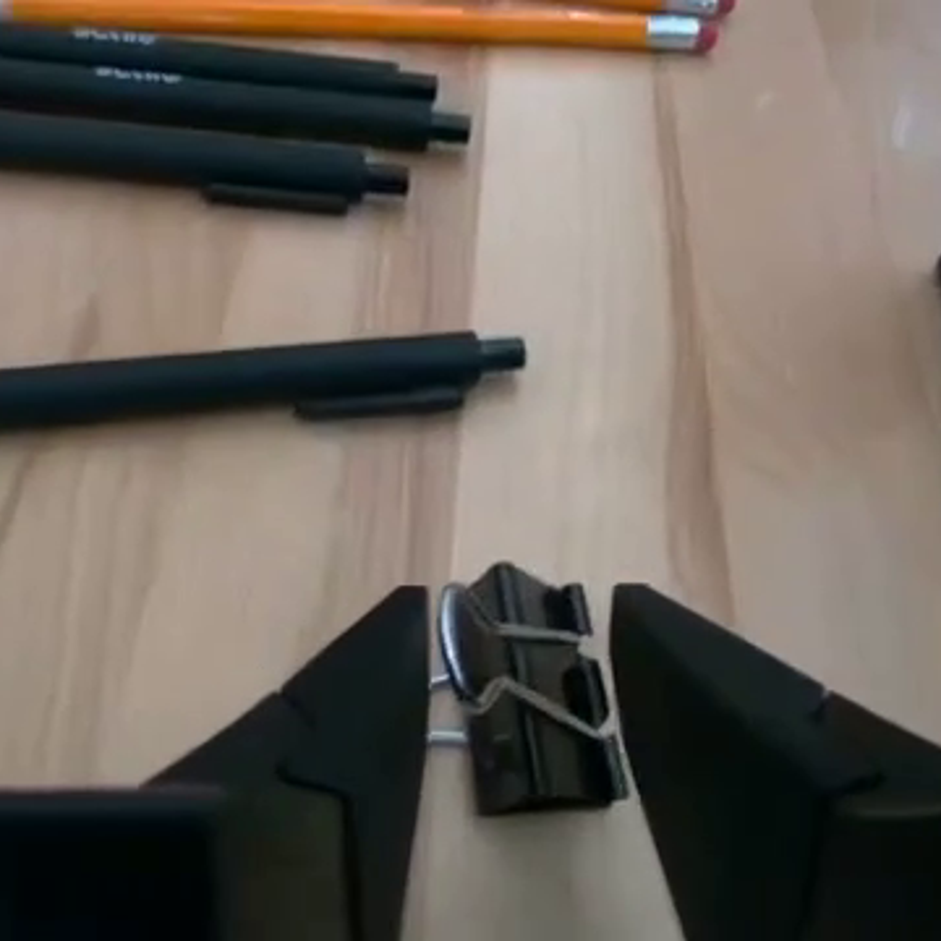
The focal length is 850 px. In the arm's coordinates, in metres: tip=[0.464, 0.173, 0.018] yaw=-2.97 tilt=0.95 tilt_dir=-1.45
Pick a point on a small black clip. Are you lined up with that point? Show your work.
Small black clip: at (529, 712)
Going straight down, the gripper lands at: (499, 666)
Error right in the image ≈ 0.004 m
Error up in the image ≈ -0.007 m
Image right, in the arm's axes = (cos(yaw), sin(yaw)) = (cos(-2.97), sin(-2.97)) = (-0.985, -0.171)
Image up, in the arm's axes = (-sin(yaw), cos(yaw)) = (0.171, -0.985)
Move = error right × image right + error up × image up = 0.004 × (-0.985, -0.171) + (-0.007) × (0.171, -0.985) = (-0.005, 0.006) m
Target = tip + move = (0.464, 0.173) + (-0.005, 0.006) = (0.459, 0.179) m
Distance to move = √((-0.005)² + 0.006²) = 0.008 m
Lined up (within 0.02 m)? 0.008 < 0.02, so yes
